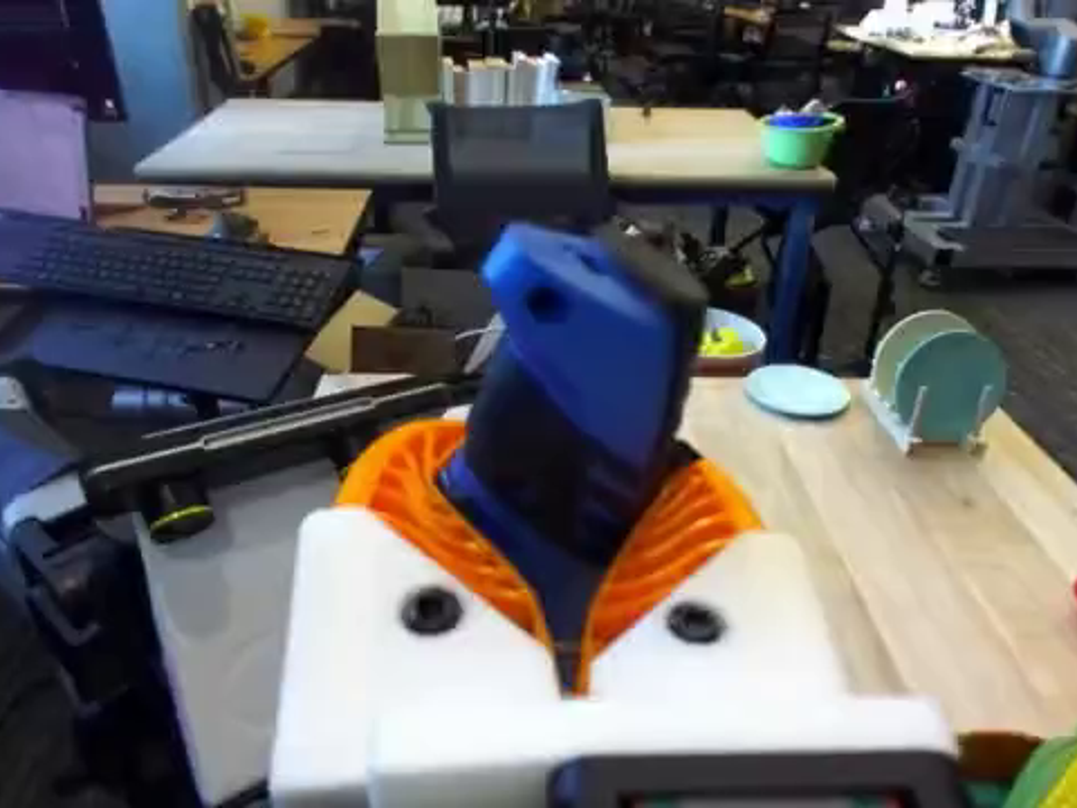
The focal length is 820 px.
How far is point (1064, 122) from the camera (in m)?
3.759
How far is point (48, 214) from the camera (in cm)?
160.4
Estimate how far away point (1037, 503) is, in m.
0.767
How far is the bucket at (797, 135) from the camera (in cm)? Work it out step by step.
Actual size: about 20.0 cm
Opposite edges: (761, 140), (831, 140)
Size in the image = 831 - 761 = 70 px
Distance = focal length * actual size / size in the image = 820 * 20.0 / 70 = 234.3 cm
